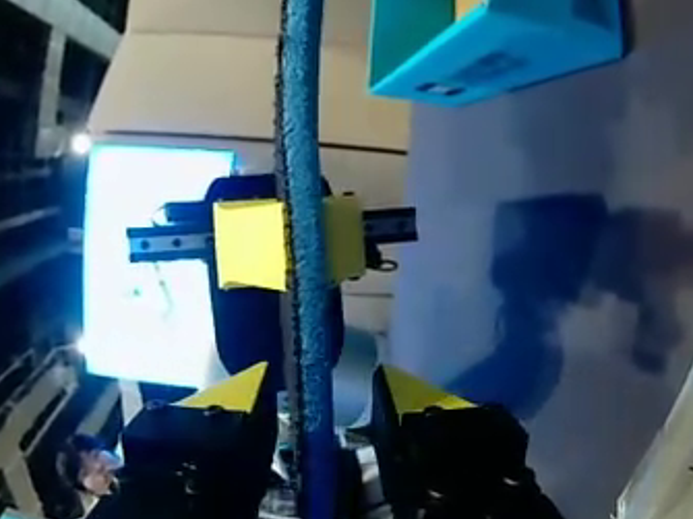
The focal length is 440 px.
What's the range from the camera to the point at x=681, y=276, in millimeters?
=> Its depth is about 243 millimeters.
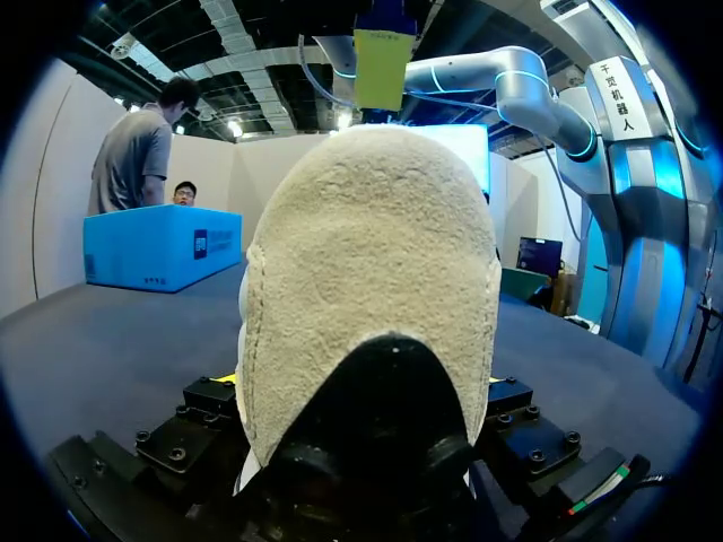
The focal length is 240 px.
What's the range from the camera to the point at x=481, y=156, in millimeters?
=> Its depth is about 1472 millimeters.
